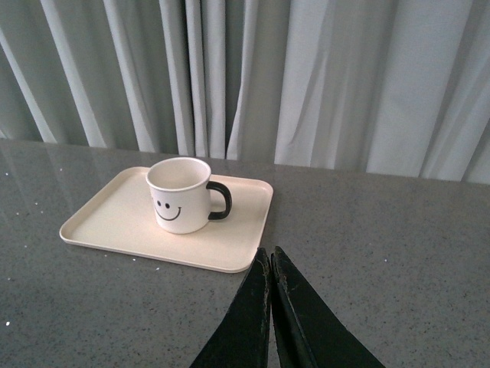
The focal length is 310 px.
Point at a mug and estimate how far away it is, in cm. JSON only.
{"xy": [186, 212], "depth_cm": 44.0}
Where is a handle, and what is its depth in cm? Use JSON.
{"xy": [213, 185], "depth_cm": 44.6}
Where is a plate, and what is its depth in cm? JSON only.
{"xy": [116, 221], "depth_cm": 49.5}
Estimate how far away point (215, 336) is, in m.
0.062
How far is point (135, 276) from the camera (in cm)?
40.2
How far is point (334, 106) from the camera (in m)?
0.565
